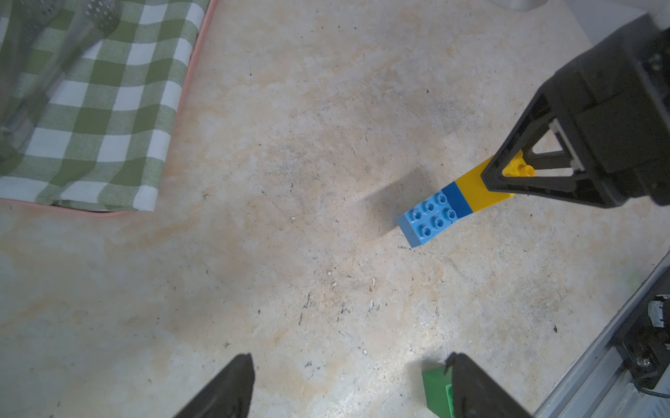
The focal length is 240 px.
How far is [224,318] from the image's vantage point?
8.18 inches

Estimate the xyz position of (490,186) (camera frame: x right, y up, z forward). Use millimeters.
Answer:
(116, 15, 179)

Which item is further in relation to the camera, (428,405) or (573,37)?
(573,37)

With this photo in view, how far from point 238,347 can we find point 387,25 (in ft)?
1.361

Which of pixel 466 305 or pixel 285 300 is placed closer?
pixel 285 300

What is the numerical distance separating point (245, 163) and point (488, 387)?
24.4 cm

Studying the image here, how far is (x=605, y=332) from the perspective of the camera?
30.1 cm

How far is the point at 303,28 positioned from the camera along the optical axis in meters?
0.316

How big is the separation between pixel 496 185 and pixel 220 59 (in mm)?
296

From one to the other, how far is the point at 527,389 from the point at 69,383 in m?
0.420

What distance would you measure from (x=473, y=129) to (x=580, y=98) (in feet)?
0.867

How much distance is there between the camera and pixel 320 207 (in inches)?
10.06

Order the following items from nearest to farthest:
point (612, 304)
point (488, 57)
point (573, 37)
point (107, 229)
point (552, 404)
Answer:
point (107, 229), point (552, 404), point (612, 304), point (488, 57), point (573, 37)

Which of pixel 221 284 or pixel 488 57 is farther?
pixel 488 57

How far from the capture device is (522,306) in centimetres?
28.1

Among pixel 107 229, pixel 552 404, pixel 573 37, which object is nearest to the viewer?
pixel 107 229

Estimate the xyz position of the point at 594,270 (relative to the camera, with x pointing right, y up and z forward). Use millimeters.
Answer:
(363, -80, 324)

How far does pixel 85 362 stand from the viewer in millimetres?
180

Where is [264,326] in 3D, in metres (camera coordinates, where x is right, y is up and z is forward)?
(-0.062, -0.098, 0.213)

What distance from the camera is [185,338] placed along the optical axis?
0.198m

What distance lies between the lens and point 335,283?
23.7 cm

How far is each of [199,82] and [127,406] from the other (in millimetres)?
274

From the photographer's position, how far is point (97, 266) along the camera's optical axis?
19.9 centimetres
